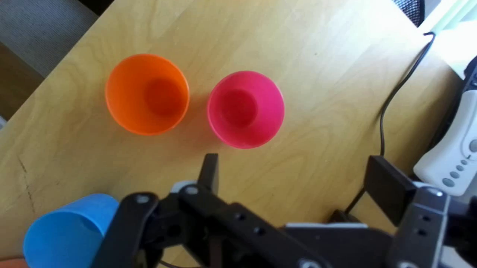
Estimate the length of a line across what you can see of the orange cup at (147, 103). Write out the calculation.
True size ≈ 7.7 cm
Opposite edges: (147, 54), (147, 135)
Size in pixels = 135 − 54 = 81 px
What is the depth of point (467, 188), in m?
0.33
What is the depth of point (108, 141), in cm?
34.1
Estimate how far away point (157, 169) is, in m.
0.35
